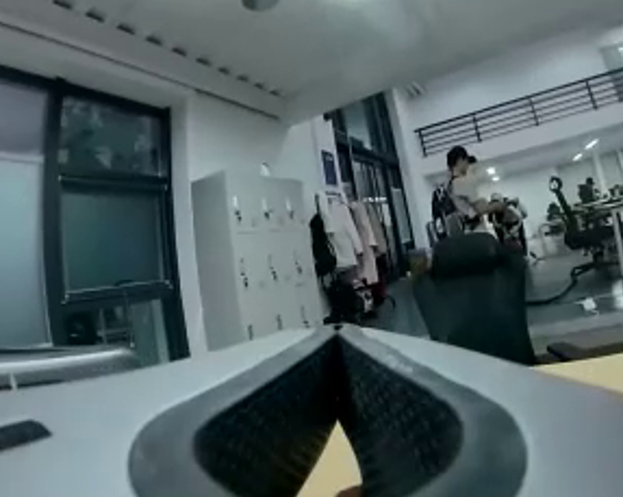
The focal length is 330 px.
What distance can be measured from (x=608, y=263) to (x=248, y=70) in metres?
4.057

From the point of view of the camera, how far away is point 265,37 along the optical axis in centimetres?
210.0

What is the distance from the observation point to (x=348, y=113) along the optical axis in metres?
4.558

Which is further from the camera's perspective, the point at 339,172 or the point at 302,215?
the point at 339,172

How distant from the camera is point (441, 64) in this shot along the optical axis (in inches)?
90.61

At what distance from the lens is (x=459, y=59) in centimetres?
223.1

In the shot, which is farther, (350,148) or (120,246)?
(350,148)

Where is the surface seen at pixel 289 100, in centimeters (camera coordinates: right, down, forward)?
(-24.7, -151.5, 315.9)

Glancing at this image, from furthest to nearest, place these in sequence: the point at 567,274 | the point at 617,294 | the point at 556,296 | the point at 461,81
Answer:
the point at 461,81
the point at 567,274
the point at 556,296
the point at 617,294

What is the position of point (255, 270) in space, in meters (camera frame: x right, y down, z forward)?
(-0.377, 0.149, 2.234)

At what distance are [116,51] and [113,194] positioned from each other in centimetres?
99.1

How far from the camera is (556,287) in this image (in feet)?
9.717

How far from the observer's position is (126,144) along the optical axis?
226.0 cm

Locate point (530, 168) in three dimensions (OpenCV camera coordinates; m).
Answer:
(3.529, -1.150, 4.494)

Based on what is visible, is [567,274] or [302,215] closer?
[302,215]

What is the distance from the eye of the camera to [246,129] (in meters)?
2.857

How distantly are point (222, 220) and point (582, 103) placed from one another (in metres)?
5.333

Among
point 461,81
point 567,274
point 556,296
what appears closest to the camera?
point 556,296

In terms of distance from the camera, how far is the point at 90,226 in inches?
80.06

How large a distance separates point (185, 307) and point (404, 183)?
4008mm

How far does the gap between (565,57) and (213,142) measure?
5.361 m

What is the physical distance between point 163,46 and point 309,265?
6.727ft

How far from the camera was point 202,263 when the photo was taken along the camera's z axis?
7.507ft
